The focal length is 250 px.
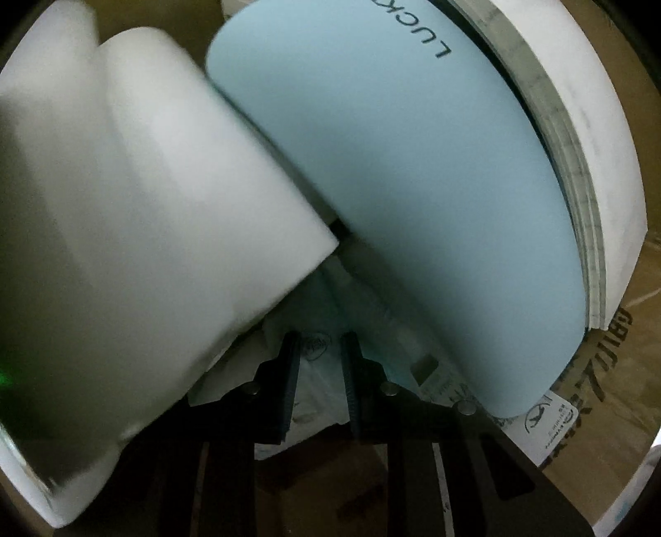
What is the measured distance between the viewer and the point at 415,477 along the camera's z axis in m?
0.043

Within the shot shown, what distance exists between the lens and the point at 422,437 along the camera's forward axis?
5.6cm

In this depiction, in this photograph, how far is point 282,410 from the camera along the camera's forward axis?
70mm

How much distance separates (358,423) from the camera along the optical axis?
2.75 inches

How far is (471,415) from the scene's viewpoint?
0.060 m

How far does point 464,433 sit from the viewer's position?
5.4 centimetres

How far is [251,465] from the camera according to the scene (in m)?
0.047
